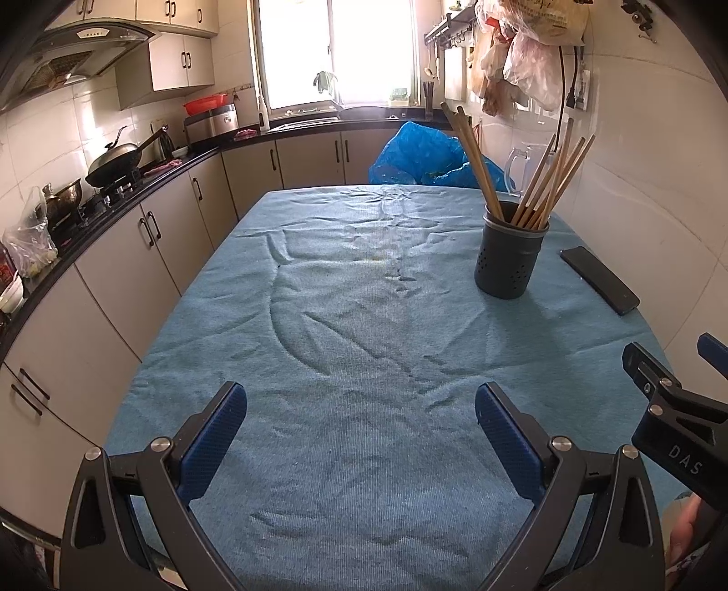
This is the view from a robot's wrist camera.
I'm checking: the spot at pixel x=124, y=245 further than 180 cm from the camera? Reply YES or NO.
NO
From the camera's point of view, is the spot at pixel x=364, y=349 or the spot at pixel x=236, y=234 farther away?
The spot at pixel x=236, y=234, I'd say.
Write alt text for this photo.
A kitchen with a cloth-covered table holding a dark cup of chopsticks and a phone, seen between gripper jaws.
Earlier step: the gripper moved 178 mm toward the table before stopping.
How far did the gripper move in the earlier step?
178 mm
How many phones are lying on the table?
One phone
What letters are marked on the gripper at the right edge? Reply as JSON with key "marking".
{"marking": "DAS"}
